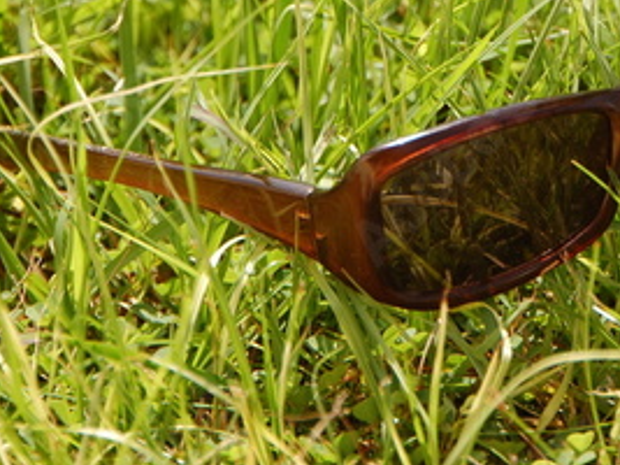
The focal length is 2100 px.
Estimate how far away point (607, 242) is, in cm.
46.7
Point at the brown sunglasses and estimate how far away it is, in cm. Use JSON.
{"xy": [523, 152], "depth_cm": 44.3}
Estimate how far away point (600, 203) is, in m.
0.46
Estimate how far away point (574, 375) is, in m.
0.44
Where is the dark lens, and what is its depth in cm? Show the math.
Pixel: (493, 203)
Endpoints: (384, 256), (609, 142)
Apparent span = √((609 − 384)² + (256 − 142)²) = 252 px
Actual span ≈ 5.3 cm
Distance = focal length × actual span ÷ apparent span = 2100 × 5.3 ÷ 252 = 44.2 cm
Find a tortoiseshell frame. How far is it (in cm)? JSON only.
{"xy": [356, 194], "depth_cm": 42.6}
